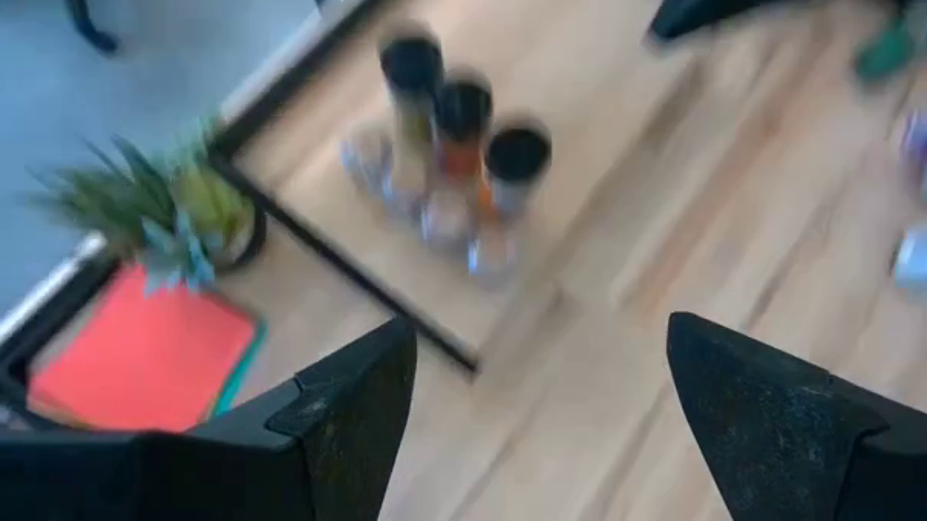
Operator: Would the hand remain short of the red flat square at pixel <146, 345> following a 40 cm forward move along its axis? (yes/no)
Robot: no
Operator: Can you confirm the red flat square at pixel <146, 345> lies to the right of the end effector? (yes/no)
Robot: no
